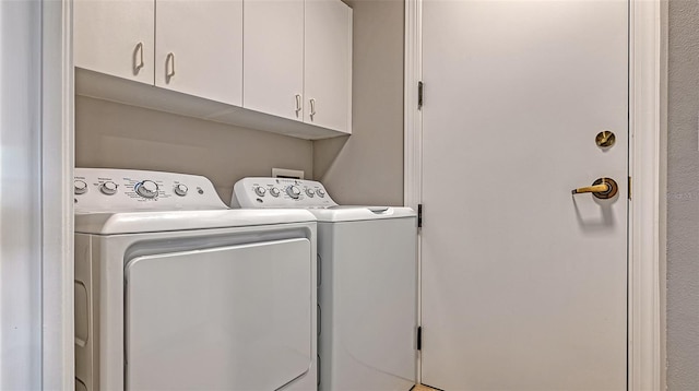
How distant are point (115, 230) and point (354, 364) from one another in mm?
981

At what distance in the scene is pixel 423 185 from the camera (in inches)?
74.0

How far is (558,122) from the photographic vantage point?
154 cm

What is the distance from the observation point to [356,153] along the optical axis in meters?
2.10

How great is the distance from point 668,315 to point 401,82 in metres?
1.43

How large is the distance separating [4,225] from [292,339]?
82cm

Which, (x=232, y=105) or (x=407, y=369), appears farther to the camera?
(x=407, y=369)

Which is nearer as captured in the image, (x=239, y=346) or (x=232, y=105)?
(x=239, y=346)

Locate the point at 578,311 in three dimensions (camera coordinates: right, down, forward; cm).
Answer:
(92, 47, 151)

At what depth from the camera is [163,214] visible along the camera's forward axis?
88cm

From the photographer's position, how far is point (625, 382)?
142 centimetres

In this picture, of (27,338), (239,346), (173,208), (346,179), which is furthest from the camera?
(346,179)

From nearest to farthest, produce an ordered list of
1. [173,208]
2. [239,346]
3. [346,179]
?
[239,346] < [173,208] < [346,179]

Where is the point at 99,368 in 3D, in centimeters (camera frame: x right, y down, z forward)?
(-52, 36, 78)

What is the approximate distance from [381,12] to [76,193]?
164cm

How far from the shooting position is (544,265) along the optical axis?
5.16 feet

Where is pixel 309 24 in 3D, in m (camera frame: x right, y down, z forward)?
(-0.19, -0.83, 1.83)

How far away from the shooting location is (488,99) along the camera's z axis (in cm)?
170

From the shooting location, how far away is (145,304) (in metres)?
0.83

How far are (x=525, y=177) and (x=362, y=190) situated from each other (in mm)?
832

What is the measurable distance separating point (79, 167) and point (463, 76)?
1.61 metres

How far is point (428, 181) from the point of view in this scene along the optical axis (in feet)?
6.10

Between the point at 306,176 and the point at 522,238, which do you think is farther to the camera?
the point at 306,176
